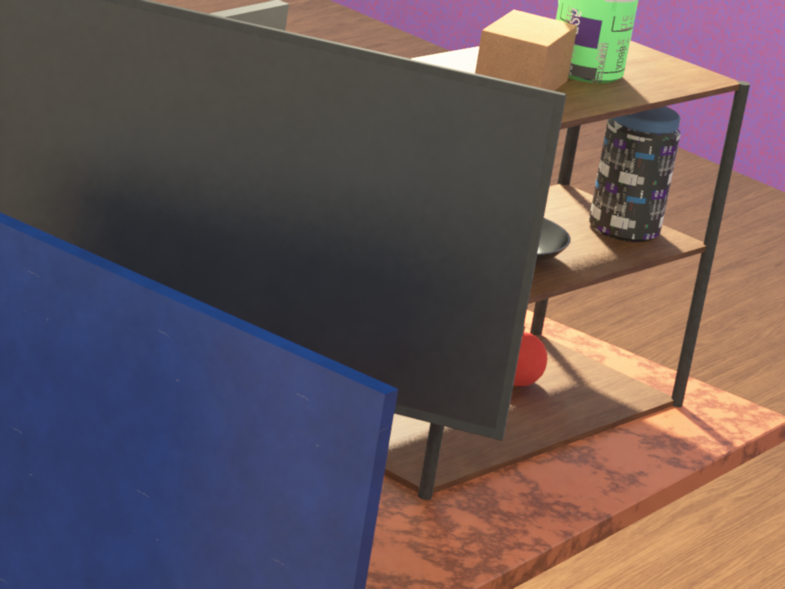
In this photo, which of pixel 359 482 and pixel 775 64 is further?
pixel 775 64

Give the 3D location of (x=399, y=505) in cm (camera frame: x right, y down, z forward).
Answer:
(0.7, 22.6, 276.6)

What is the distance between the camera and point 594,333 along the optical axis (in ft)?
17.583

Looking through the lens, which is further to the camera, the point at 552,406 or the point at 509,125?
the point at 552,406

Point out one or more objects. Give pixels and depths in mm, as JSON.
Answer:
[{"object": "monitor", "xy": [290, 186], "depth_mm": 2633}]

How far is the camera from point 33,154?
2.699 m

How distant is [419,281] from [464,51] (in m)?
0.400

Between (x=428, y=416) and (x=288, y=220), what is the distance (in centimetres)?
25.0

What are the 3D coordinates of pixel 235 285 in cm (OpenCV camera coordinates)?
(-16.4, -0.9, 268.6)

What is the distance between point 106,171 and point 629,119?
0.643 metres

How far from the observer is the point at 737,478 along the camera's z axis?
4798mm

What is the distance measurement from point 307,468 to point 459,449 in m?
0.525

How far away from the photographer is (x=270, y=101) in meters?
2.609

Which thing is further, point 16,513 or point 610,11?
point 610,11

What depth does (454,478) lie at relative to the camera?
2828 mm

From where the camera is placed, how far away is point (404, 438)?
290.7 centimetres

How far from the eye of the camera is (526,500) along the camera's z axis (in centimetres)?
282.3

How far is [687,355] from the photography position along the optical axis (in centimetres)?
309.9
